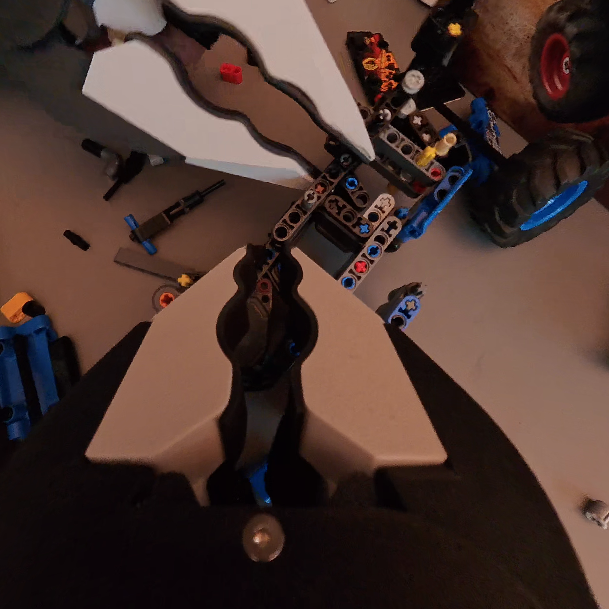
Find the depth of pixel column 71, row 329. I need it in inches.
About 7.0in

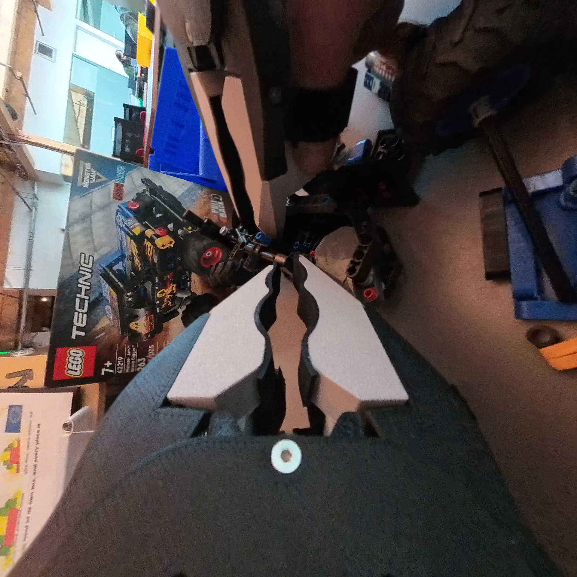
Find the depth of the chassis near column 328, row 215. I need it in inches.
About 5.7in

